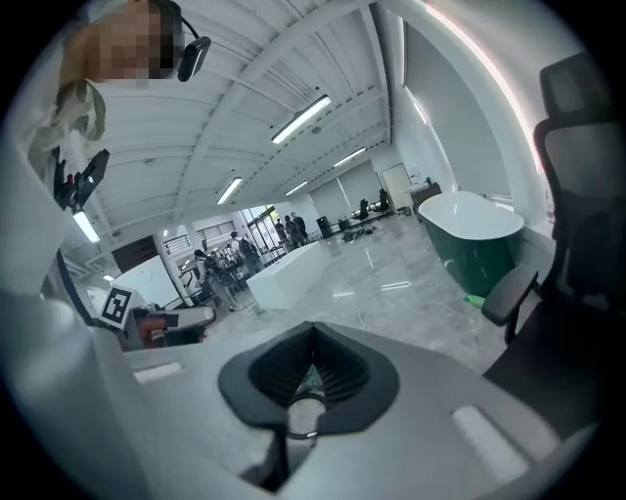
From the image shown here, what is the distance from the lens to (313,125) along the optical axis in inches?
103.80

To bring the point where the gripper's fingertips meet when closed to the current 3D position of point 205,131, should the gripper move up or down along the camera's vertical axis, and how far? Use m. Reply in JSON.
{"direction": "up", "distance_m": 1.768}

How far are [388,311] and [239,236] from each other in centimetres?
490.7

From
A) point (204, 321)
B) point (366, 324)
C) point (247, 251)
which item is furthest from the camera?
point (247, 251)

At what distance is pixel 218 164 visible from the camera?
2.52 metres

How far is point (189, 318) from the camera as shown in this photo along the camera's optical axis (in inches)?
6.37

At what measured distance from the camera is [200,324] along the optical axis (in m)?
0.17

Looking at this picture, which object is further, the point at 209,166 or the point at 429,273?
the point at 209,166

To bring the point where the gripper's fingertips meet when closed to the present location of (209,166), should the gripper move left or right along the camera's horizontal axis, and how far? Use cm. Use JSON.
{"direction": "left", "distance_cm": 211.4}

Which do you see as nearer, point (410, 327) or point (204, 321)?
point (204, 321)

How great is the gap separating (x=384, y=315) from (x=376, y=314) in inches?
3.47

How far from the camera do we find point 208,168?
8.044 feet

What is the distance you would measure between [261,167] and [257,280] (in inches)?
121.41

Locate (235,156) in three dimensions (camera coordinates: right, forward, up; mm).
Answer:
(-1650, 2580, 1954)

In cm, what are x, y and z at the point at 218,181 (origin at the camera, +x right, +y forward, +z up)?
(-235.5, 308.5, 169.7)

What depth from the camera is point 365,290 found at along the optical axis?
1.68m

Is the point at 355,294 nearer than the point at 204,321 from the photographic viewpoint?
No

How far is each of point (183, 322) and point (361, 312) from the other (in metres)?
1.45

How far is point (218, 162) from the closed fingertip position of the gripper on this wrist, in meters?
3.56

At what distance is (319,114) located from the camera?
7.748 feet

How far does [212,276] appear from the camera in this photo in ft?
9.91

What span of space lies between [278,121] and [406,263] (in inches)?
125.50

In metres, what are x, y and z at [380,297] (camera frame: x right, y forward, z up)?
(0.699, 1.421, -0.499)

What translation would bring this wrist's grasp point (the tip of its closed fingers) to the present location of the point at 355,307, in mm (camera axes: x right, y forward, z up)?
(445, 1359, -555)

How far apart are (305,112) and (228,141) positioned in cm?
142.4

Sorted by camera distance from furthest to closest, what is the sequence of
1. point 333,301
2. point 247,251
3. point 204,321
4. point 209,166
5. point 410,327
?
point 247,251
point 209,166
point 333,301
point 410,327
point 204,321

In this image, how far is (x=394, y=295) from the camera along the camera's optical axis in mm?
1343
